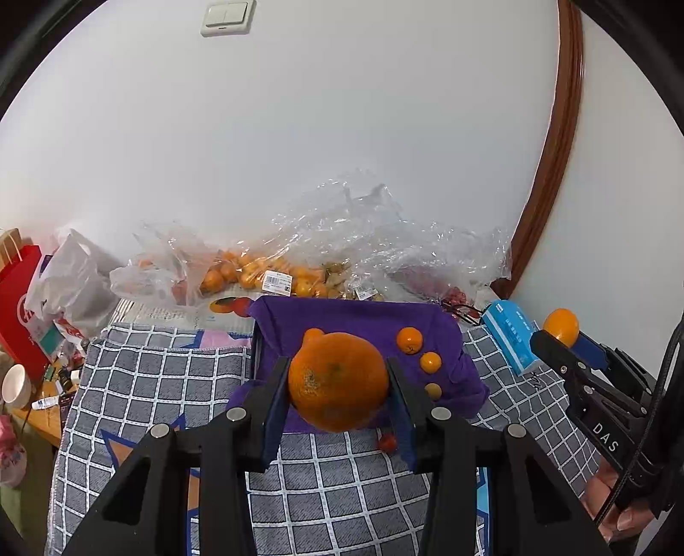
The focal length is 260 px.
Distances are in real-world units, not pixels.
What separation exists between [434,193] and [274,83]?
395 millimetres

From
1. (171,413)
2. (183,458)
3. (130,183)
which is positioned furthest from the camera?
(130,183)

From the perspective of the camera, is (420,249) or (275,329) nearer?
(275,329)

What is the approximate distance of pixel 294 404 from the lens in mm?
98

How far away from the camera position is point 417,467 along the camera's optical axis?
64mm

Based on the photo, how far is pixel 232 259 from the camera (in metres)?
0.480

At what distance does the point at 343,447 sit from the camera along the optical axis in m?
0.280

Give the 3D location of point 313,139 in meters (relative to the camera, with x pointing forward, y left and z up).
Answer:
(0.409, 0.043, 0.282)

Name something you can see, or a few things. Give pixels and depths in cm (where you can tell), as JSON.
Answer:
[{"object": "purple cloth tray", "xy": [354, 320], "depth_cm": 44.4}, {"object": "grey checked cloth", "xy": [171, 376], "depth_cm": 29.8}, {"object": "bowl", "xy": [16, 385]}, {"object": "large bumpy orange", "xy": [338, 381], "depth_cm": 9.3}]

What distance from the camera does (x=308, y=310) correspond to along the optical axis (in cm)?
42.5

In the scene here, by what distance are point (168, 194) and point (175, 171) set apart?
5.1 centimetres

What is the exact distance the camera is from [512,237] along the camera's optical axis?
630mm

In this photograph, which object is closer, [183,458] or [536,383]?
[183,458]

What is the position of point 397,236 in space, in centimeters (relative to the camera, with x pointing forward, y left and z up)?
(43.6, -10.2, 10.4)

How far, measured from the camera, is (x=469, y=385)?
0.352 metres

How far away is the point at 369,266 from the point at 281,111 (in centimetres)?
32.4

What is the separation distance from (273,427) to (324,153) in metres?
0.467

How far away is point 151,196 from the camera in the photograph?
0.397 metres
